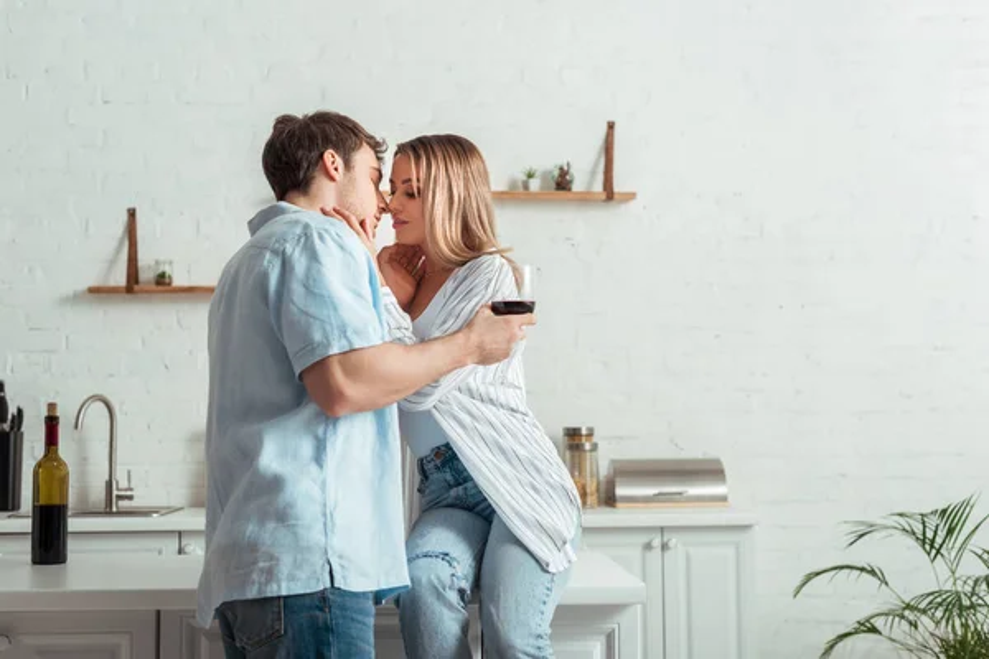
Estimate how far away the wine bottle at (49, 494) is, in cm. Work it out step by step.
Edge pixels: (53, 402), (48, 564)
True size ~ 34.6 cm
Apparent size = sqrt((53 - 48)**2 + (564 - 402)**2) = 162 px
Focal length ~ 1200 px
Depth = focal length * true size / apparent size = 1200 * 34.6 / 162 = 256.3 cm
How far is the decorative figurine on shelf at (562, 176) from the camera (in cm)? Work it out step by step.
Edge pixels: (565, 161), (565, 191)
True size ~ 11.3 cm
Apparent size = 191 - 161 = 30 px
Depth = focal length * true size / apparent size = 1200 * 11.3 / 30 = 452.0 cm
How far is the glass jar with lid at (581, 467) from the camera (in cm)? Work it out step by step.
Edge pixels: (579, 426), (584, 508)
True size ~ 29.3 cm
Apparent size = sqrt((584 - 579)**2 + (508 - 426)**2) = 82 px
Depth = focal length * true size / apparent size = 1200 * 29.3 / 82 = 428.8 cm
